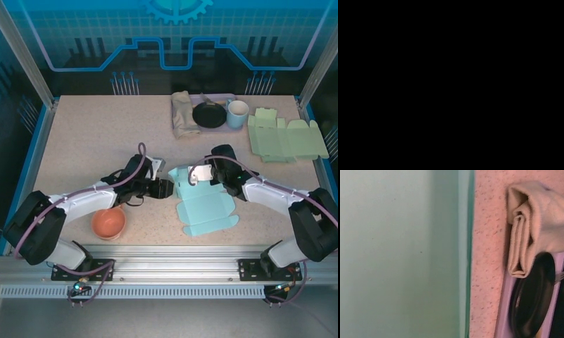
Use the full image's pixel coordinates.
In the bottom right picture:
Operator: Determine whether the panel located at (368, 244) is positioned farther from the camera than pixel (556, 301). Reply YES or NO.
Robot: NO
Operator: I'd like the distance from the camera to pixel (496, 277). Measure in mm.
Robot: 287
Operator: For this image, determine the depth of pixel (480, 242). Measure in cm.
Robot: 24.8
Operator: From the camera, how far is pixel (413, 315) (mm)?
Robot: 173
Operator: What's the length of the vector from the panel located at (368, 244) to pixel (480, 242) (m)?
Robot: 0.130
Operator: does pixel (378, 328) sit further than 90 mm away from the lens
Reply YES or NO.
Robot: YES
